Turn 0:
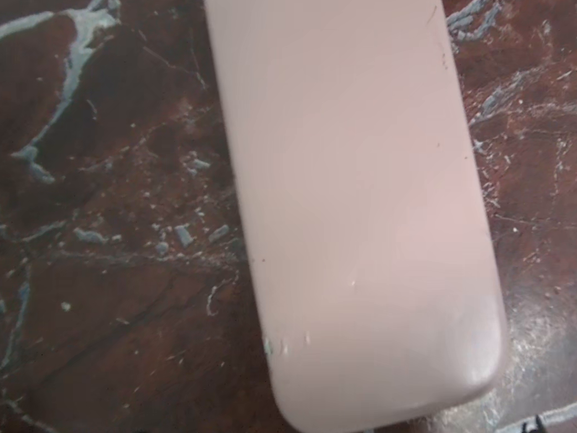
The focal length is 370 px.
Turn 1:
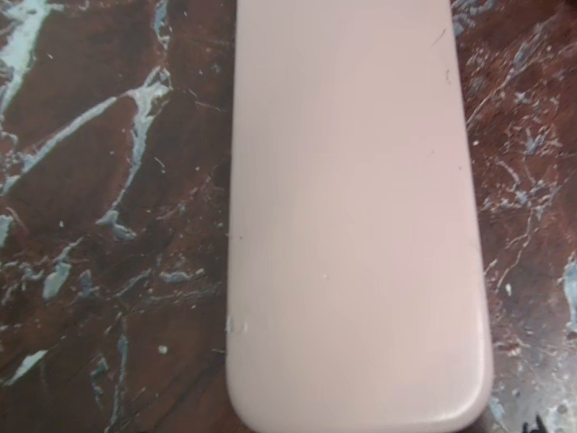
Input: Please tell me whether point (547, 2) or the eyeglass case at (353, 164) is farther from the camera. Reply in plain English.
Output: Between the eyeglass case at (353, 164) and point (547, 2), the one that lies farther from the camera is point (547, 2).
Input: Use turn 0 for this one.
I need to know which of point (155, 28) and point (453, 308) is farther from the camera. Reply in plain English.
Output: Measured from the camera, the farther of point (155, 28) and point (453, 308) is point (155, 28).
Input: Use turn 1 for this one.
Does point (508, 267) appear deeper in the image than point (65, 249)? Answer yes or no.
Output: no
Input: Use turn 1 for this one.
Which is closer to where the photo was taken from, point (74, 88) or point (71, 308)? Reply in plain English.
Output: Weighing point (74, 88) against point (71, 308) for camera distance, the nearer is point (71, 308).
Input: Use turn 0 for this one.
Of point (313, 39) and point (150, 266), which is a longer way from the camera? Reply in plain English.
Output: When point (313, 39) and point (150, 266) are compared by camera distance, the farther is point (150, 266).
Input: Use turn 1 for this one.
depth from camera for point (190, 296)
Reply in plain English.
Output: The distance from the camera to point (190, 296) comes out to 13.5 centimeters.
